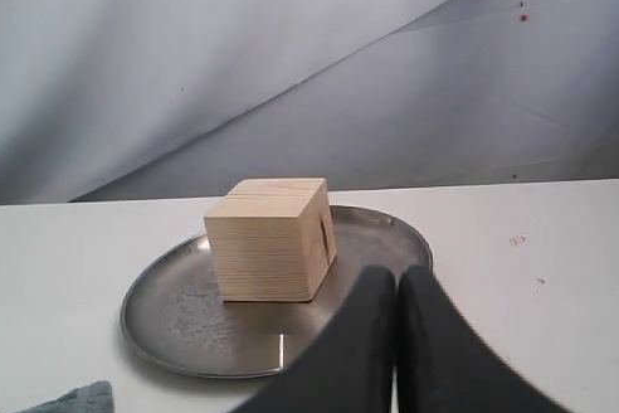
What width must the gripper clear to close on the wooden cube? 10.9 centimetres
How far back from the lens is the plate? 49.8 centimetres
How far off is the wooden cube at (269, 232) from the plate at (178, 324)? 10.5 centimetres
